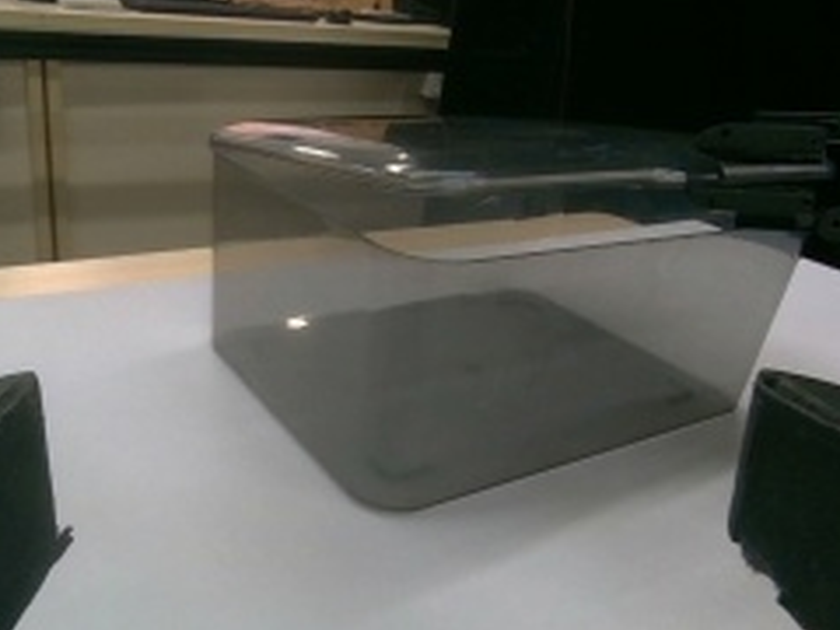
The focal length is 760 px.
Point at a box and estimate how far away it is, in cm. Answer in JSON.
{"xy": [495, 313], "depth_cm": 25.3}
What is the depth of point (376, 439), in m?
0.266
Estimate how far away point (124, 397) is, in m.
0.334
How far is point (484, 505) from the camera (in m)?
0.287
